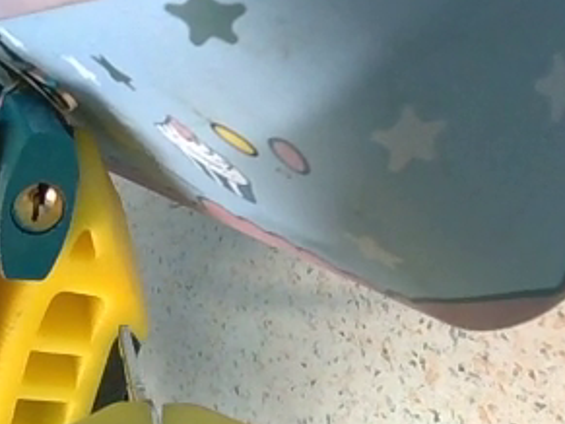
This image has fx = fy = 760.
Input: I want to know how far the tin at pixel <400, 37> is from the camera. [cm]
Output: 6.9
Input: Estimate depth: the key at pixel <131, 364>. [cm]
Output: 14.1
Input: How far back from the lens is the padlock at pixel <35, 201> in cm?
Output: 11.4
Input: I need the actual distance from the tin at pixel <400, 37> to the key at pixel <131, 364>, not the on-screen one. [cm]
Output: 9.3
Input: Give me the range from the camera to point <294, 282>. [cm]
Output: 29.5
Input: Say the depth of point <185, 242>. [cm]
Output: 38.2
